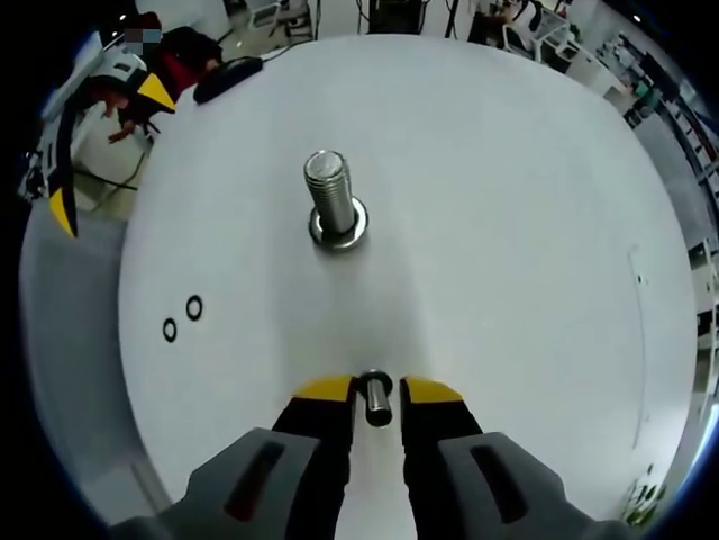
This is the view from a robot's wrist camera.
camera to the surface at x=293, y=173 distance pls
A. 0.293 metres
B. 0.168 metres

B

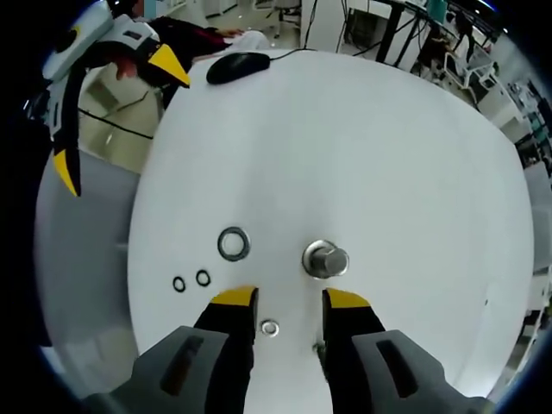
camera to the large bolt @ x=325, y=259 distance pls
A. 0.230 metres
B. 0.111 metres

B

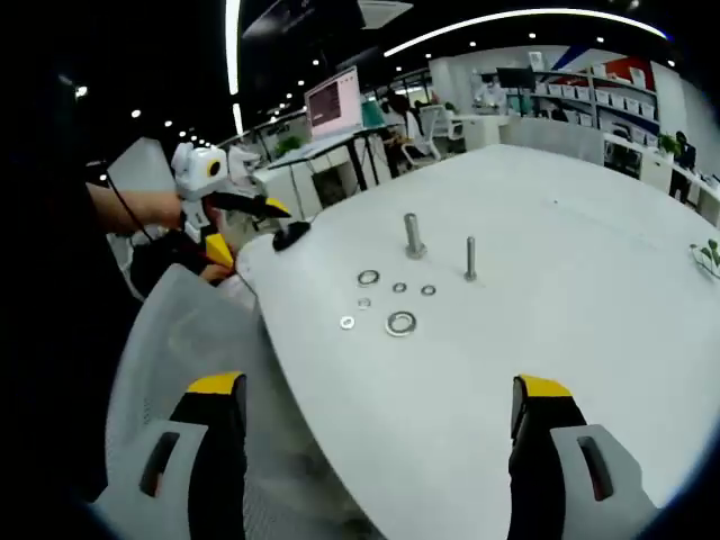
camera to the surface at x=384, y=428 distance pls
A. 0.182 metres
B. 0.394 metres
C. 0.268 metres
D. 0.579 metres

A

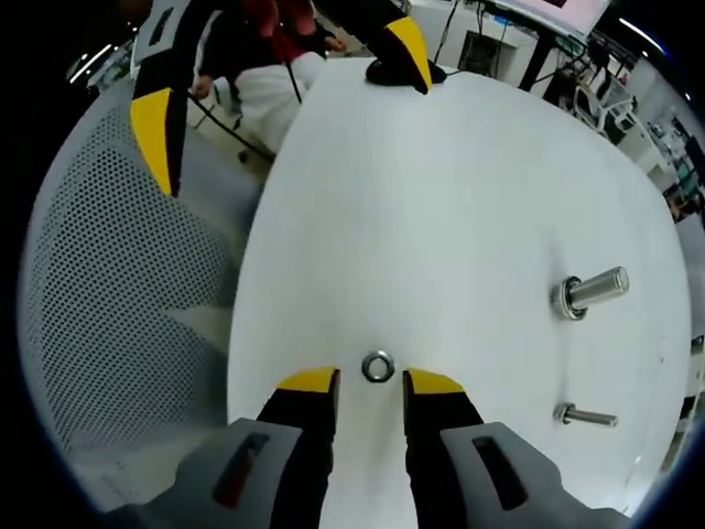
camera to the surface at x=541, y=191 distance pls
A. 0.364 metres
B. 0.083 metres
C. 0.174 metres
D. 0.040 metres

C

